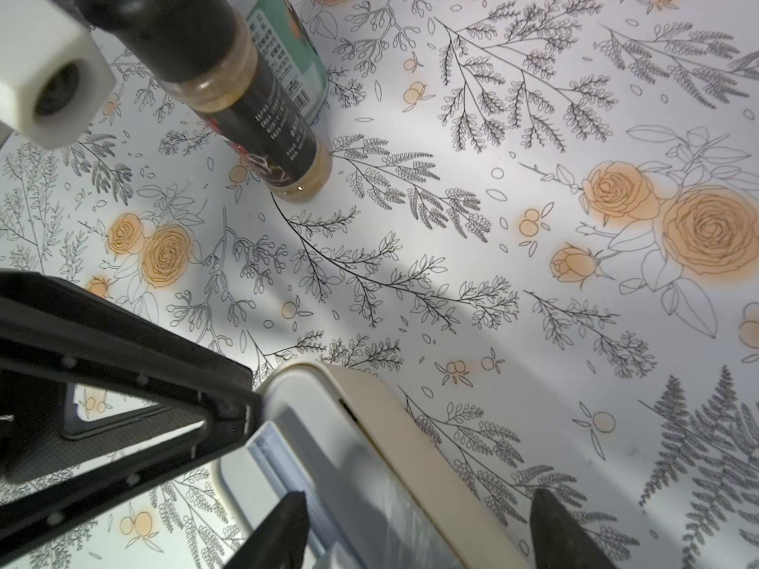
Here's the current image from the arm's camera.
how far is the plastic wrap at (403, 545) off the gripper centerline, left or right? Left: 3 mm.
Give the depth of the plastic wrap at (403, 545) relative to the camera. Roughly 96 mm.
